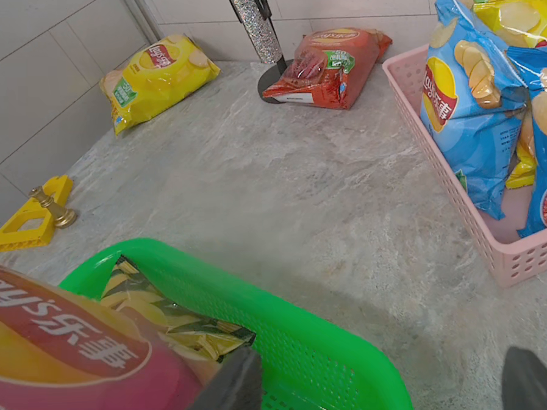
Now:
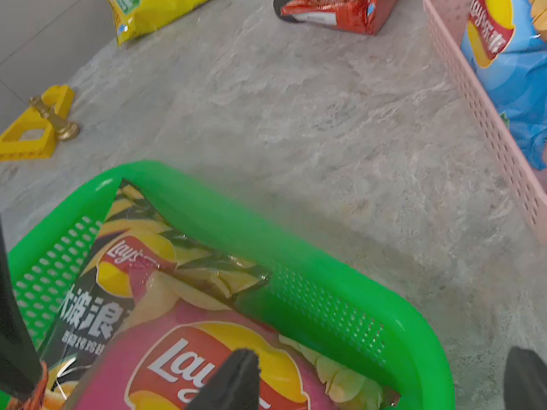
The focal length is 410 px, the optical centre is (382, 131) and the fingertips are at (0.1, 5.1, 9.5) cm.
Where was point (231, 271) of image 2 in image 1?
[217, 334]
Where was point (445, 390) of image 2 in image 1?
out of view
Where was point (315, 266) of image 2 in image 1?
[295, 322]
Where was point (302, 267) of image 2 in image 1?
[283, 324]
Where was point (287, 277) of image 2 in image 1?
[269, 336]
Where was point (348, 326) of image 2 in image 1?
[324, 377]
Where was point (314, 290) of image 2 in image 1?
[294, 346]
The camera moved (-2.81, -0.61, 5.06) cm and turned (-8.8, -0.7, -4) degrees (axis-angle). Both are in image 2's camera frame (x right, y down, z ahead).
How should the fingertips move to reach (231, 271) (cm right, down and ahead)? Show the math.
Same point in image 1: (217, 334)
Lens distortion: small, but non-square pixels can throw off triangulation
Depth ≈ 32.5 cm
Right of the camera ≈ -11.9 cm
Down from the camera ≈ 10.3 cm
Offset = (right, down, depth) - fingertips = (-11.9, 10.3, 32.5) - (0.1, 5.1, 9.5) = (-12.0, 5.2, 23.0) cm
Between the fingers? no
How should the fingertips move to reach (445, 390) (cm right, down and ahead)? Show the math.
Same point in image 1: out of view, so can't triangulate
Depth ≈ 24.8 cm
Right of the camera ≈ 3.9 cm
Down from the camera ≈ 14.6 cm
Offset = (right, down, depth) - fingertips = (3.9, 14.6, 24.8) - (0.1, 5.1, 9.5) = (3.8, 9.5, 15.3) cm
Between the fingers? no
